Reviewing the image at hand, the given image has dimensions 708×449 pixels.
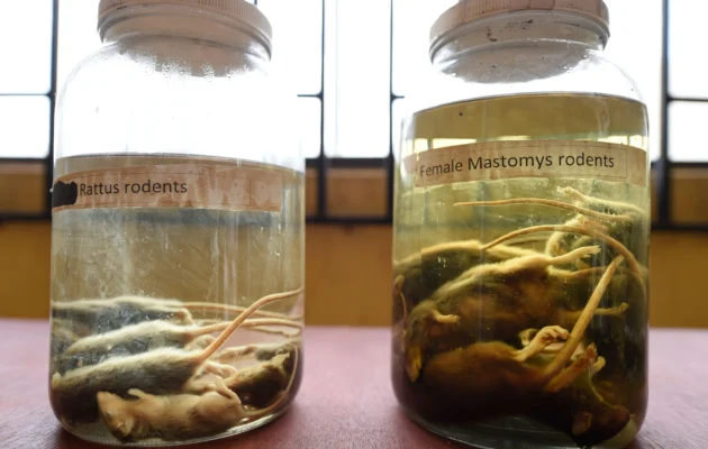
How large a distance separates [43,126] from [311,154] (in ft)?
1.84

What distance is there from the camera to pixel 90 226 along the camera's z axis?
0.25 metres

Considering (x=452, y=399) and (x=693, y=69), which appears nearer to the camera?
(x=452, y=399)

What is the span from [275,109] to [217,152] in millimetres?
53

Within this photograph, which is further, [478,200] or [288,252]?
[288,252]

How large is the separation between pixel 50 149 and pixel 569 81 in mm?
948

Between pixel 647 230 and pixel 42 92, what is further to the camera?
pixel 42 92

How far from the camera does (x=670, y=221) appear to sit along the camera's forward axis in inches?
33.3

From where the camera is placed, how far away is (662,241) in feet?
2.83

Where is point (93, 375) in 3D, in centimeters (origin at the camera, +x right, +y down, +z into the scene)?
(-14, 8, 23)

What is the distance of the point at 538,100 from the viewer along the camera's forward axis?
24 cm

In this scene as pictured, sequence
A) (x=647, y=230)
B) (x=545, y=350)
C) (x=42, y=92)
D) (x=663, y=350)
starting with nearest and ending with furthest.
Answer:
(x=545, y=350) → (x=647, y=230) → (x=663, y=350) → (x=42, y=92)

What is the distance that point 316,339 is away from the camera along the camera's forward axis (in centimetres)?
54

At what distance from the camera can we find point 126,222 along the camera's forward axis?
245 millimetres

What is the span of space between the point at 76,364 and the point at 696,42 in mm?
1176

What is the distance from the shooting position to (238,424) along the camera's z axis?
24 cm

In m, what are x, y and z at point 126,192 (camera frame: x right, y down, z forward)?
(-0.12, -0.02, 0.23)

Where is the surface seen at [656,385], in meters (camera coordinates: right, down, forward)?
(0.25, 0.13, 0.36)

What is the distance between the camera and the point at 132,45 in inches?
10.4

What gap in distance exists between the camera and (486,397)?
9.1 inches

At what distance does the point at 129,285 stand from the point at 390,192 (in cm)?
63

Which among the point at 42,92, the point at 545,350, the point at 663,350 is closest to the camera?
the point at 545,350
